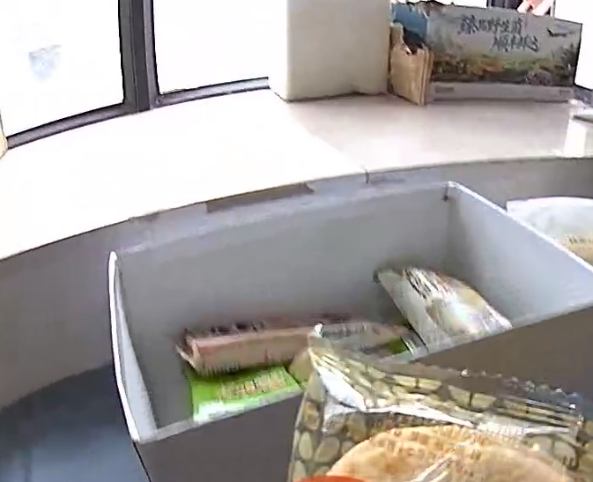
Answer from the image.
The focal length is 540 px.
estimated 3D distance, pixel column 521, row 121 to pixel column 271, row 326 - 47.6 cm
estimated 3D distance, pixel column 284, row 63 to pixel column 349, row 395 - 76.0 cm
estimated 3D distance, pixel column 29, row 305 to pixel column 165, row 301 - 12.6 cm
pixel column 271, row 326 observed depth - 42.8 cm
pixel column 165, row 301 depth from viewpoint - 41.4 cm
